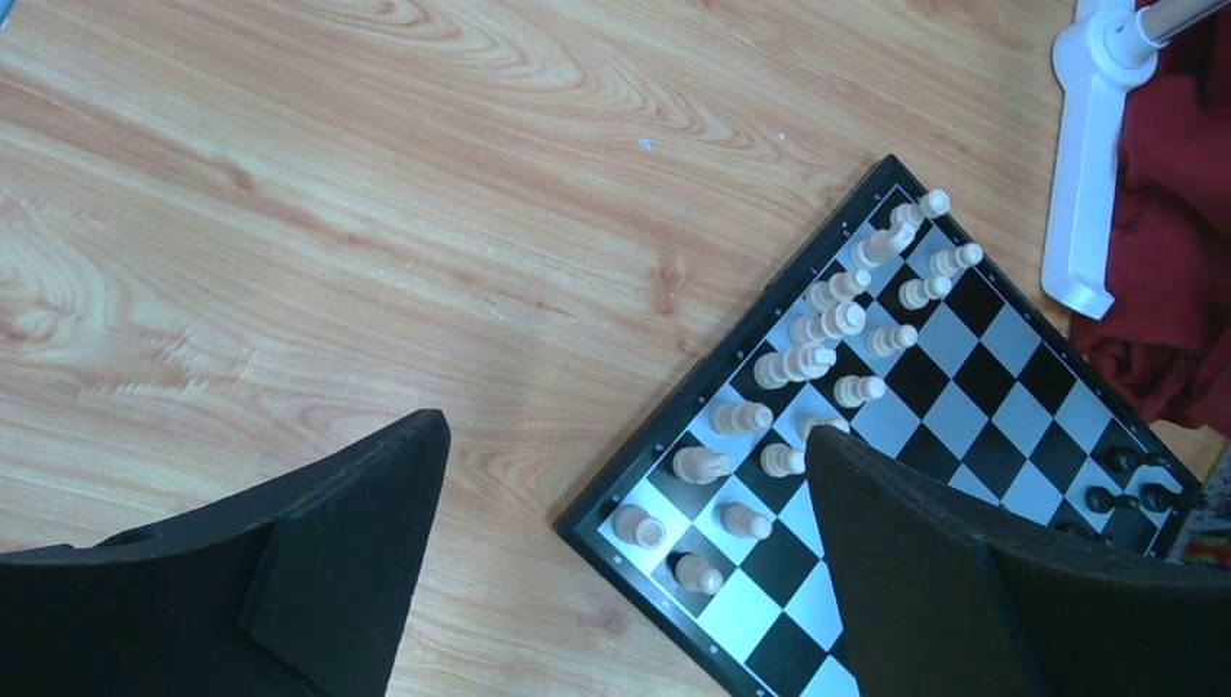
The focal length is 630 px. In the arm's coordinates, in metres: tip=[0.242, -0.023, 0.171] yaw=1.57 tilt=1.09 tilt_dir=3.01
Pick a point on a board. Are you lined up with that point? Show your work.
Board: at (998, 414)
Going straight down, the gripper lands at: (544, 456)
Error right in the picture: about 0.251 m
Error up in the picture: about 0.029 m
Picture right, in the arm's axes = (cos(yaw), sin(yaw)) = (cos(1.57), sin(1.57)) = (0.001, 1.000)
Picture up, in the arm's axes = (-sin(yaw), cos(yaw)) = (-1.000, 0.001)
Move = error right * picture right + error up * picture up = 0.251 * (0.001, 1.000) + 0.029 * (-1.000, 0.001) = (-0.029, 0.251) m
Target = tip + move = (0.242, -0.023) + (-0.029, 0.251) = (0.213, 0.228) m
Length of the move = sqrt((-0.029)^2 + 0.251^2) = 0.253 m
Lined up (within 0.02 m)? 0.253 >= 0.02, so no
